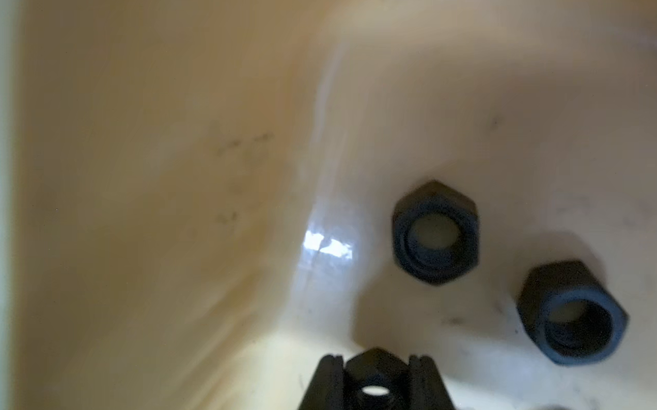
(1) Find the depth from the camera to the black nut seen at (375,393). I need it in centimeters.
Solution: 8.9
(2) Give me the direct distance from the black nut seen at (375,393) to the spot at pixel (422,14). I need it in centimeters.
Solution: 8.7
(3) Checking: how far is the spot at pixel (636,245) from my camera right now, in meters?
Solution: 0.081
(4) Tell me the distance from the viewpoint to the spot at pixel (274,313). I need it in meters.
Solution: 0.112
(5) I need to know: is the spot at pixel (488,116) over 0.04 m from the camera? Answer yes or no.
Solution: yes
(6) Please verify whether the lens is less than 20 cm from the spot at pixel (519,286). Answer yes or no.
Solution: yes
